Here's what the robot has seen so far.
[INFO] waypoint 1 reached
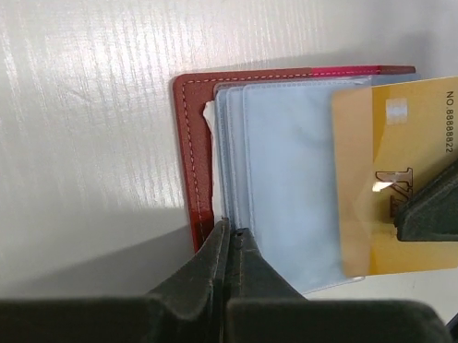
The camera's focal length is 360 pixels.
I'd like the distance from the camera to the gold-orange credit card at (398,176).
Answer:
About 15.0 cm.
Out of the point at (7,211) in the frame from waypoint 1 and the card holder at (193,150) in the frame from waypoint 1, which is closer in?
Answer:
That would be the point at (7,211) in the frame from waypoint 1.
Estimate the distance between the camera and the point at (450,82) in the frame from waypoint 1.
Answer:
Looks like 13.9 cm.
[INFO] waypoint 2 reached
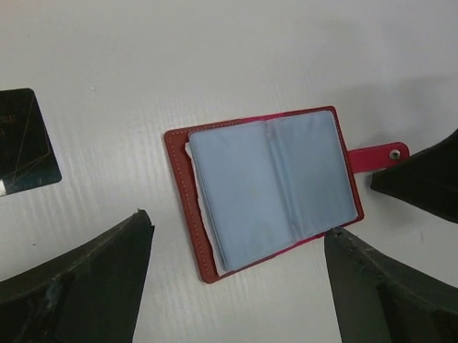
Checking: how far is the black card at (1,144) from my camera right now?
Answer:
About 19.5 cm from the camera.
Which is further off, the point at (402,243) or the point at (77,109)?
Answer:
The point at (402,243), I'd say.
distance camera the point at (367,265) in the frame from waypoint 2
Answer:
Around 9.5 cm.
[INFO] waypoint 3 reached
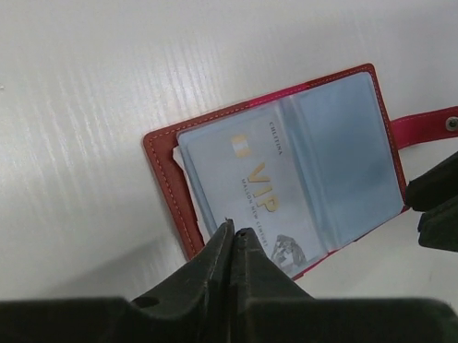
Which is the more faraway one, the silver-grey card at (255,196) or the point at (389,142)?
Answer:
The point at (389,142) is farther.
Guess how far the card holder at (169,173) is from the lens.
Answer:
Looks like 17.7 cm.
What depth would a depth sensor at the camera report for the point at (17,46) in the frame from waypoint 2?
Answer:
It's about 20.7 cm away.
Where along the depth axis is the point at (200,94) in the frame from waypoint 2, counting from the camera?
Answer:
Depth: 25.6 cm.
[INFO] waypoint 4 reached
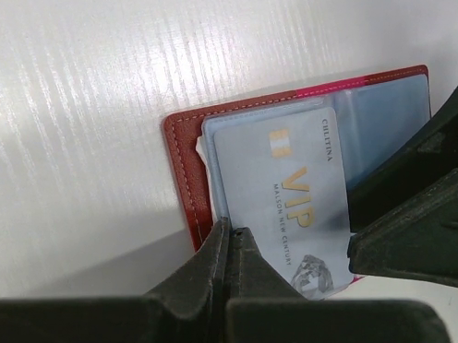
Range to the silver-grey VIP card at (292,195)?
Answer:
About 15.4 cm from the camera.
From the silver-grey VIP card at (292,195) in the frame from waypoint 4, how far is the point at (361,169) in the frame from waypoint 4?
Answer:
It comes to 4.2 cm.
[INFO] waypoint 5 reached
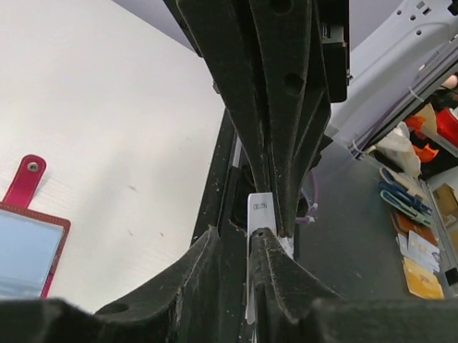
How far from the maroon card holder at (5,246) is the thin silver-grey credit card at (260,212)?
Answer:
Roughly 25.2 cm in a straight line.
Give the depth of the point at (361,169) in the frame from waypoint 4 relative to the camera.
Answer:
Somewhere near 17.1 cm.
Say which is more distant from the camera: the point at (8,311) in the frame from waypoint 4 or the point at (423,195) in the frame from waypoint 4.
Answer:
The point at (423,195) in the frame from waypoint 4 is more distant.
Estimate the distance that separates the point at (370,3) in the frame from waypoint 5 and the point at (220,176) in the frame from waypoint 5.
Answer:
Estimated: 43.5 cm.
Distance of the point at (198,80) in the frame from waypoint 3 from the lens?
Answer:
I'd estimate 18.6 cm.
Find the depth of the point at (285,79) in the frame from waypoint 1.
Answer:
The depth is 16.2 cm.
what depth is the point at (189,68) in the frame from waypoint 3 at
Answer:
About 18.4 cm.
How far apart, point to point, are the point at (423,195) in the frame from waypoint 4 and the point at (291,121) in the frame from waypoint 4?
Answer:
It comes to 5.9 cm.
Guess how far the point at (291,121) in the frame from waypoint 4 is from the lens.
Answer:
Estimated at 15.2 cm.
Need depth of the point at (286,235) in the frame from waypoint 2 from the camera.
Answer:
Depth: 26.4 cm.
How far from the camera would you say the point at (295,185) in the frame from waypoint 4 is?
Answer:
The point at (295,185) in the frame from waypoint 4 sits about 15.4 cm away.
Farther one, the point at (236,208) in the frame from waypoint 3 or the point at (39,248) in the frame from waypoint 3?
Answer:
The point at (236,208) in the frame from waypoint 3 is farther.
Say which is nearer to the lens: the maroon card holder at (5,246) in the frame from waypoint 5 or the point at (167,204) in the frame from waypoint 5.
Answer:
the maroon card holder at (5,246) in the frame from waypoint 5
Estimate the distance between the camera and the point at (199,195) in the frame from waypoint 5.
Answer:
Roughly 48.7 cm from the viewpoint.
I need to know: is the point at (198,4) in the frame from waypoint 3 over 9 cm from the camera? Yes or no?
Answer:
Yes.
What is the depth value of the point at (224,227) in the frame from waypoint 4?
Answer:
The point at (224,227) in the frame from waypoint 4 sits about 14.0 cm away.
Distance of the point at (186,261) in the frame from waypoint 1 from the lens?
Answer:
14.5 cm from the camera.
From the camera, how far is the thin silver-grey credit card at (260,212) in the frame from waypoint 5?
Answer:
The thin silver-grey credit card at (260,212) in the frame from waypoint 5 sits about 17.3 cm away.
